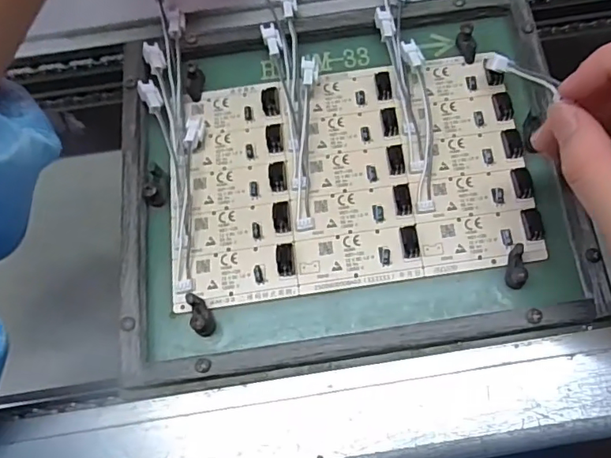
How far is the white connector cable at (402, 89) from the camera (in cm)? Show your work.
Edges: (381, 6), (421, 170)
True size ≈ 9.5 cm
Size in the image = √((421 − 381)² + (170 − 6)²) = 169 px
Focal length ≈ 510 px
Depth = focal length × true size ÷ size in the image = 510 × 9.5 ÷ 169 = 28.7 cm
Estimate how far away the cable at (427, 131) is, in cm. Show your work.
Edges: (411, 38), (429, 213)
True size ≈ 9.7 cm
Size in the image = √((429 − 411)² + (213 − 38)²) = 176 px
Depth = focal length × true size ÷ size in the image = 510 × 9.7 ÷ 176 = 28.1 cm
